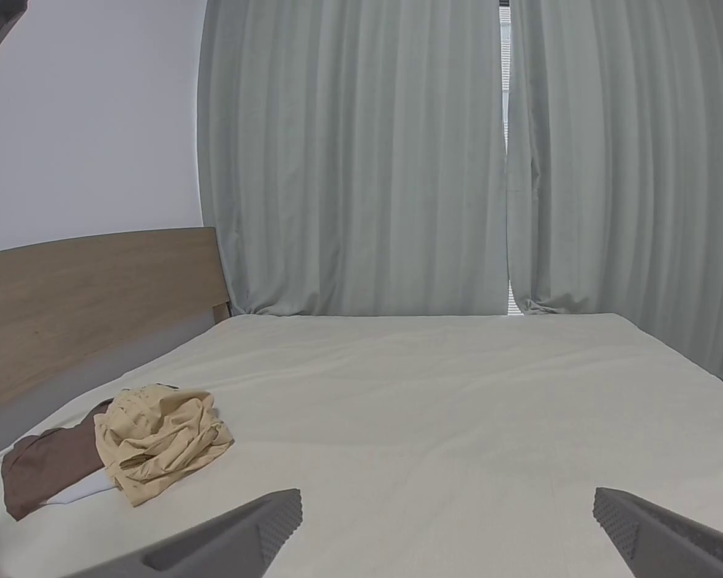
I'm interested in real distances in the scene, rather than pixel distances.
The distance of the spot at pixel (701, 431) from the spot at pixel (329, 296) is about 1.51 m.
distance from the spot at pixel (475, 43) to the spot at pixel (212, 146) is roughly 1.32 m
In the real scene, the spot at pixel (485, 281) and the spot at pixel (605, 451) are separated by 1.03 m, point to point.
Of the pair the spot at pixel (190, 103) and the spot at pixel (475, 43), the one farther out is the spot at pixel (190, 103).
